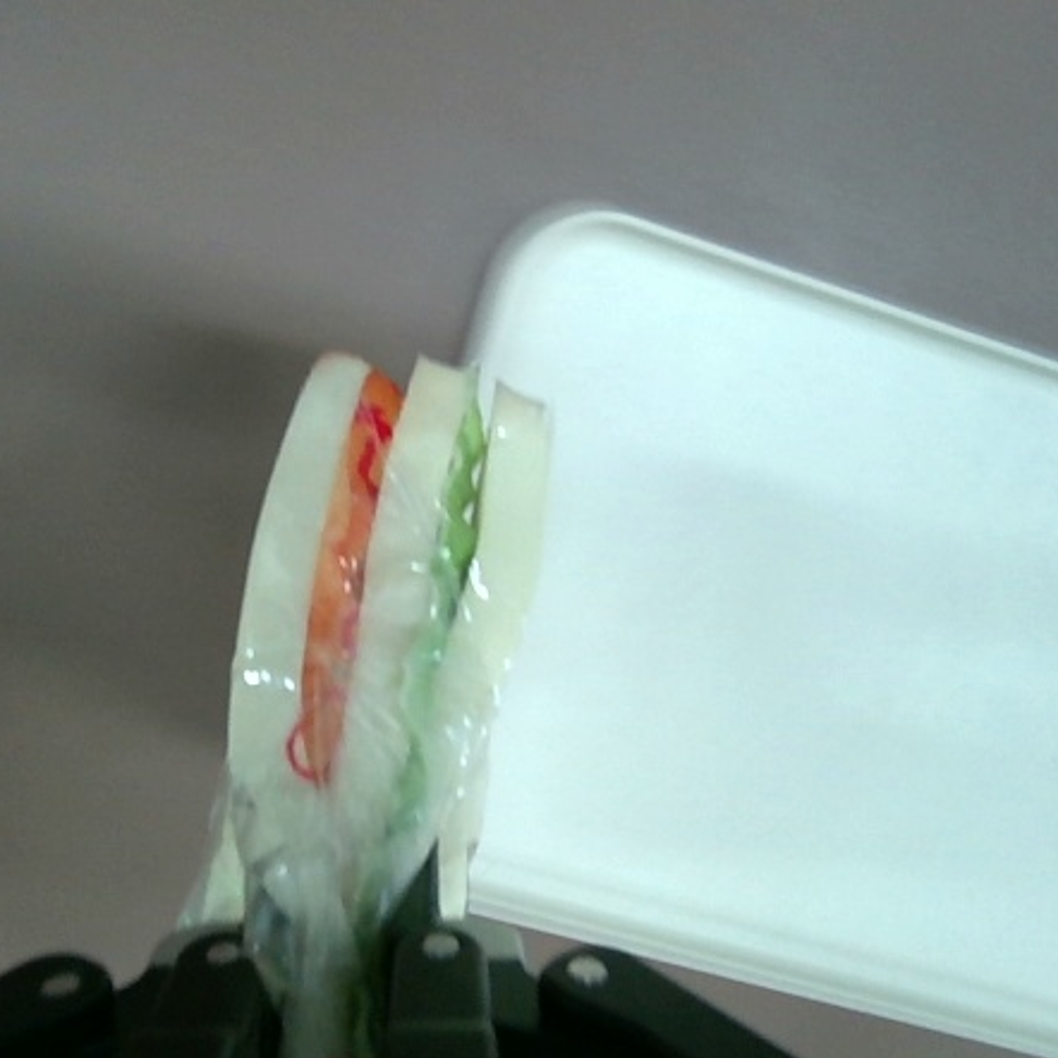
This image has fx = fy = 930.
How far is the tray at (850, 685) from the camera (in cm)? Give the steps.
Actual span ≈ 27.5 cm
Edge pixels: (770, 986), (939, 325)
Span in the image = √((939 − 770)² + (986 − 325)²) = 682 px
Depth = focal length × actual span / span in the image = 930 × 27.5 / 682 = 37.5 cm
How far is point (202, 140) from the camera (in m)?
0.311
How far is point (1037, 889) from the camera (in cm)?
38.3
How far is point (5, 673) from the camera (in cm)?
35.0
